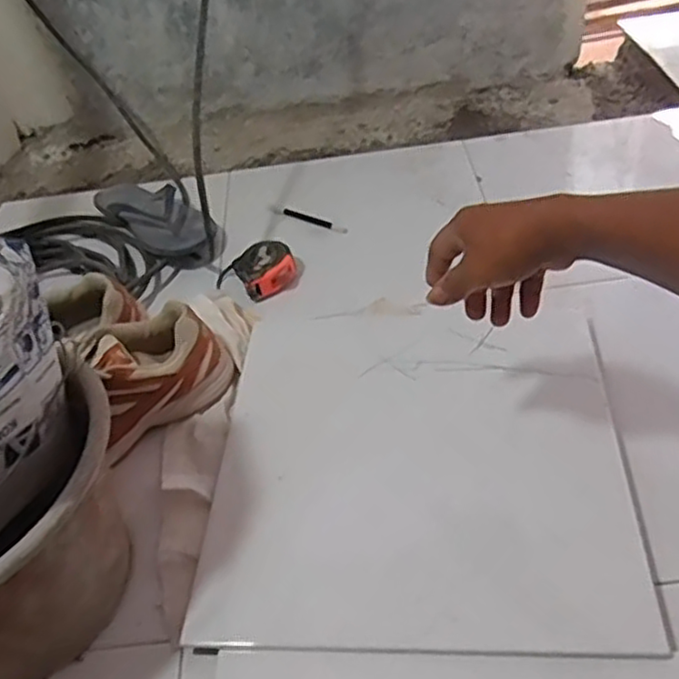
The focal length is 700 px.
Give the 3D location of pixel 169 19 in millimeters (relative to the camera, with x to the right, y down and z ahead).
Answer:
(-319, -600, 1310)

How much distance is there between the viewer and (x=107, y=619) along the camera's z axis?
64.0 cm

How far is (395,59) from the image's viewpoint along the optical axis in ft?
4.51

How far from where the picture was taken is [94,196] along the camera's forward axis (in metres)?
1.18

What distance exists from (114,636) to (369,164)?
80.5 cm

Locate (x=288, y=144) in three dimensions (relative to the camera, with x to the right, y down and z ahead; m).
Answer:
(-0.098, -0.376, 1.344)

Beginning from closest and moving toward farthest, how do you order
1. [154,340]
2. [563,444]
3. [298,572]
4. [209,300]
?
[298,572], [563,444], [154,340], [209,300]

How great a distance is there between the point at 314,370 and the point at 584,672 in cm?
42.1

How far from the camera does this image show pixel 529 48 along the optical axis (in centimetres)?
136.5

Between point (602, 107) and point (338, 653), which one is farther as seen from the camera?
point (602, 107)

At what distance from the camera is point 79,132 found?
4.785 feet

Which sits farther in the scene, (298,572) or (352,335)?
(352,335)

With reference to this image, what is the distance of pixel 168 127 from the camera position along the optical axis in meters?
1.45

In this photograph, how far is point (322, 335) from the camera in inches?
34.21

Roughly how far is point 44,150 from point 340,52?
631 mm

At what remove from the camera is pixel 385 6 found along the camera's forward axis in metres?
1.30

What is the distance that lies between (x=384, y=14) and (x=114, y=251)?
2.236 feet

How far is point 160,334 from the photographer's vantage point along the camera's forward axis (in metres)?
0.80

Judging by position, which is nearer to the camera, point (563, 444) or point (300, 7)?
point (563, 444)

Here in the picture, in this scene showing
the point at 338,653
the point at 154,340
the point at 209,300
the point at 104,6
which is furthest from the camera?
the point at 104,6

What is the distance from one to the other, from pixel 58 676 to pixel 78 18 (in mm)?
1142

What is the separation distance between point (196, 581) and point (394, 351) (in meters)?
0.33

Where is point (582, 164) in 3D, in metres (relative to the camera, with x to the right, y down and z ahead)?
(0.404, -0.292, 1.156)
